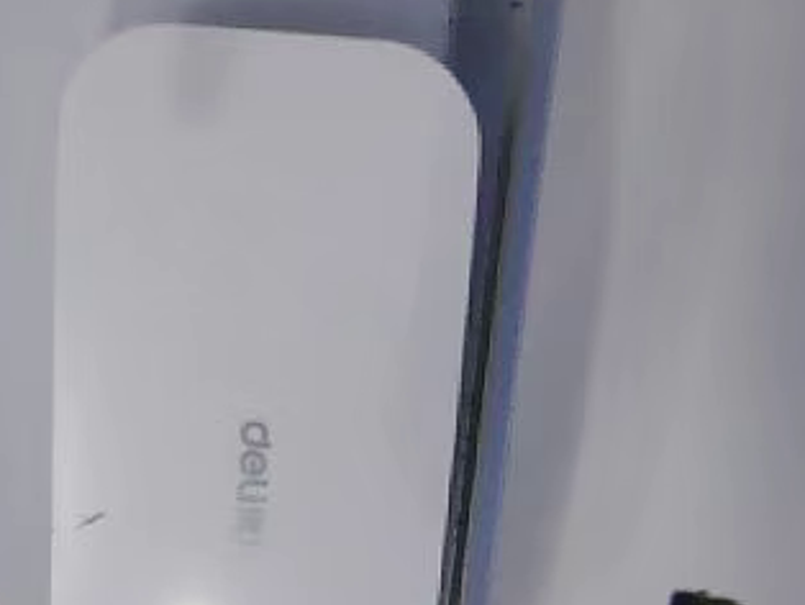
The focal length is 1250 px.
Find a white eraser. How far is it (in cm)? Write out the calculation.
Pixel: (267, 188)
Edges: (58, 419), (452, 447)
Apparent span = √((452 − 58)² + (447 − 419)²) = 395 px
True span ≈ 6.5 cm
Distance from the camera = focal length × true span ÷ apparent span = 1250 × 6.5 ÷ 395 = 20.6 cm
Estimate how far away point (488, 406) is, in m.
0.231
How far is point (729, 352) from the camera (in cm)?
23.2
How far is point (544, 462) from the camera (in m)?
0.236
